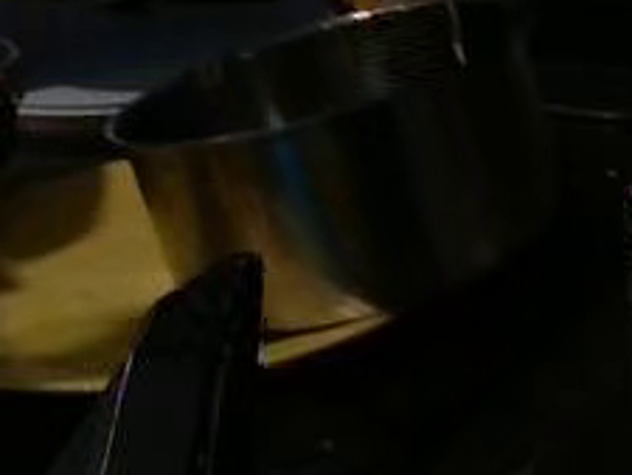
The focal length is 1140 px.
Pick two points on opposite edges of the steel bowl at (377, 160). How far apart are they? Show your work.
Real size ≈ 12.9 cm
Edges: (162, 238), (537, 103)
Size in pixels = √((537 − 162)² + (238 − 103)²) = 399 px
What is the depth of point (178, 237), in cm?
36.8
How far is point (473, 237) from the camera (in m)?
0.350
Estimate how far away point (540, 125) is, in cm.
37.8
